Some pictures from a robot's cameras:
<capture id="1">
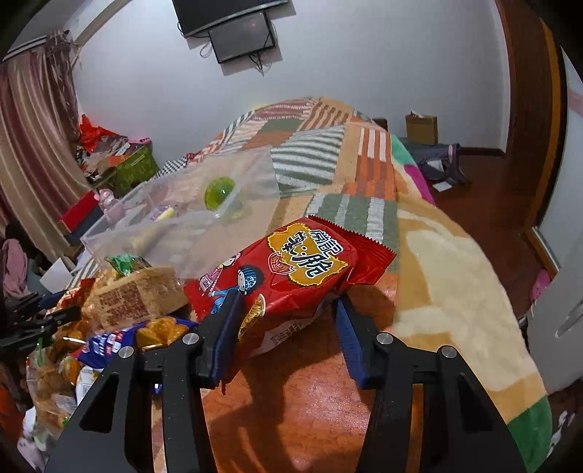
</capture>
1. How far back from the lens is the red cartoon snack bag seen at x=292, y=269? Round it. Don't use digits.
Eleven centimetres.
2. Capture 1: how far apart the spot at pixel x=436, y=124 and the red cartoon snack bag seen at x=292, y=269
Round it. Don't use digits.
One hundred fifty-one centimetres.
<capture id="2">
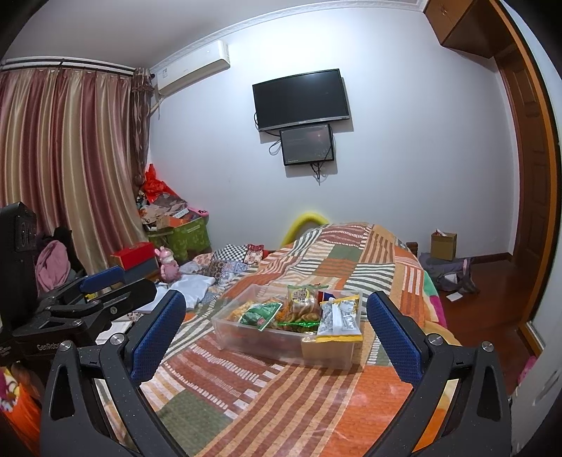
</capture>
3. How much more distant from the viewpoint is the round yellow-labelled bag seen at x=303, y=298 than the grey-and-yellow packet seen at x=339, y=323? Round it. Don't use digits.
Seven centimetres.
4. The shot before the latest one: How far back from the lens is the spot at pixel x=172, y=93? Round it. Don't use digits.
One hundred twenty-eight centimetres.
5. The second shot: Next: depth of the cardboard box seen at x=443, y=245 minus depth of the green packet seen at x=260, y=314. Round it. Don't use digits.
Eighty-six centimetres.
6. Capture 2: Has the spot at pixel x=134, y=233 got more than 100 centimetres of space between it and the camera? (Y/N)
Y.
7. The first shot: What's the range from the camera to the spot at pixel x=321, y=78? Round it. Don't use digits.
One hundred twenty centimetres.
